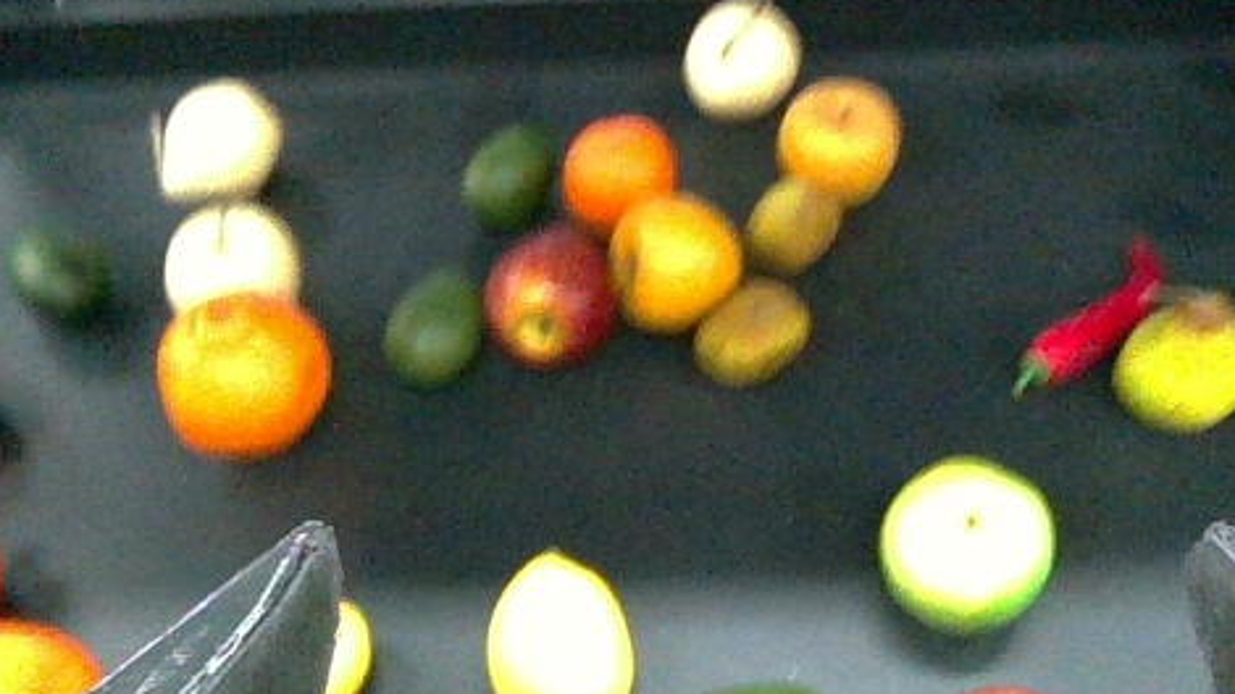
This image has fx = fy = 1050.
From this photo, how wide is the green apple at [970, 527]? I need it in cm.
8.2 centimetres
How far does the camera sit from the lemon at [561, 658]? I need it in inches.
19.0 inches
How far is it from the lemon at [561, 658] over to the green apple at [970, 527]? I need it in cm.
20.7 centimetres
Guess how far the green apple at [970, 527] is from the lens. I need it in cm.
51.2 centimetres
